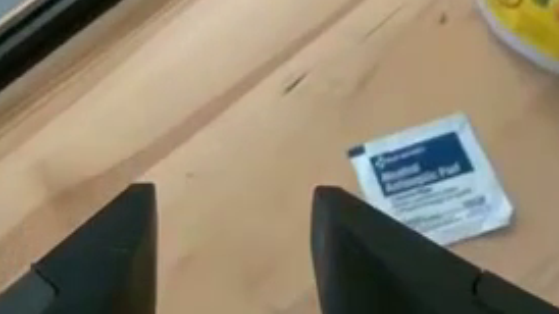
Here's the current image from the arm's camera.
Question: Okay, how far behind the spot at (427, 284) does the spot at (98, 9) sit? Give it in millimeters. Number only.
Answer: 271

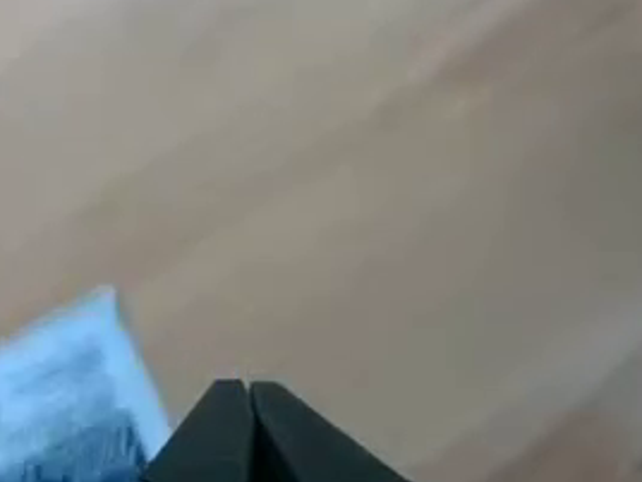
Question: Okay, how far behind the spot at (525, 447) does the spot at (406, 75) sit? Give it in millimeters. Number only.
Answer: 27

